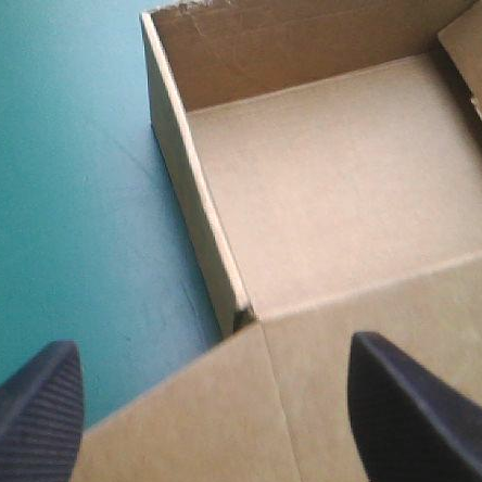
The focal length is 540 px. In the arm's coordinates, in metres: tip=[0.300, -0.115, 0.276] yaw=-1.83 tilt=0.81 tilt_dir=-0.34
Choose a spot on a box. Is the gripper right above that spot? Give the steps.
Box: pixel (356, 198)
Where the gripper would land: (184, 444)
Error right in the picture ≈ 0.119 m
Error up in the picture ≈ 0.154 m
Picture right, in the arm's axes = (cos(yaw), sin(yaw)) = (cos(-1.83), sin(-1.83)) = (-0.256, -0.967)
Picture up, in the arm's axes = (-sin(yaw), cos(yaw)) = (0.967, -0.256)
Move = error right × picture right + error up × picture up = 0.119 × (-0.256, -0.967) + 0.154 × (0.967, -0.256) = (0.118, -0.154) m
New position = tip + move = (0.300, -0.115) + (0.118, -0.154) = (0.418, -0.269) m
Distance to move = √(0.118² + (-0.154)²) = 0.194 m
Lined up (within 0.02 m)? 0.194 ≥ 0.02, so no
